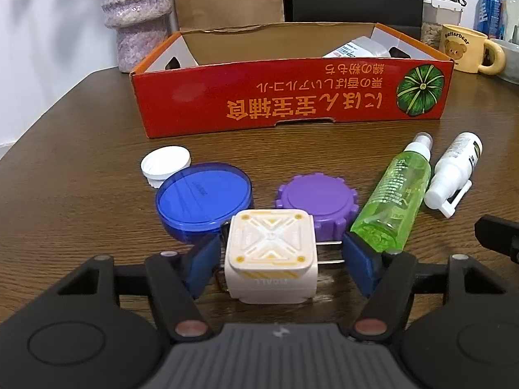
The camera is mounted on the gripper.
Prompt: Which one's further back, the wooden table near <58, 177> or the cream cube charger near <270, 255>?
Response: wooden table

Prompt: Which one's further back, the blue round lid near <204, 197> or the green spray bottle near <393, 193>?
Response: blue round lid

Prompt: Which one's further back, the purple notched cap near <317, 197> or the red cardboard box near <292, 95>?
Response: red cardboard box

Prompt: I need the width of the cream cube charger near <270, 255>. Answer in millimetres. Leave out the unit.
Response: 41

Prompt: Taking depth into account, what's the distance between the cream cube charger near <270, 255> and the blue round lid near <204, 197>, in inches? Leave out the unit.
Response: 3.2

